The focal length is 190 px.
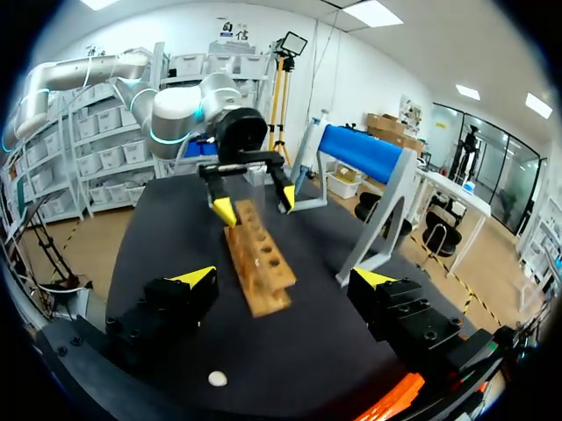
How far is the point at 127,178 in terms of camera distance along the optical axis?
62.75 inches

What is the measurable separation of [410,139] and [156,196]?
3.508 m

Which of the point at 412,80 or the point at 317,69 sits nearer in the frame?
the point at 317,69

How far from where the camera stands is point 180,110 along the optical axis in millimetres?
286

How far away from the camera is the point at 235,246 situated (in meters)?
0.353

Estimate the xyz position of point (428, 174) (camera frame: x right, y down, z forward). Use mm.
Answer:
(1346, -283, 1345)

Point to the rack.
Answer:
[260, 267]

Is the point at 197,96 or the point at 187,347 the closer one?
the point at 187,347

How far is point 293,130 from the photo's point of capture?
2.572 meters

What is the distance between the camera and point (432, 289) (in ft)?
0.979

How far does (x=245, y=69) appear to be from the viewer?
1465 millimetres

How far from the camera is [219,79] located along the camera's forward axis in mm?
334

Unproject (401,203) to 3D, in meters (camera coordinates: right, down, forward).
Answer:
(0.214, -0.002, 0.292)

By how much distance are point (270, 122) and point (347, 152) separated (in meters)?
1.729

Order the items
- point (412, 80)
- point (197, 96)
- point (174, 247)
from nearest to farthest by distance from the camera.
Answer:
point (197, 96)
point (174, 247)
point (412, 80)

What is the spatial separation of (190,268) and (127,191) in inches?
70.88

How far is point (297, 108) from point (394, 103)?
2.480 m

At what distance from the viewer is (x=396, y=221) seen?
0.326 metres
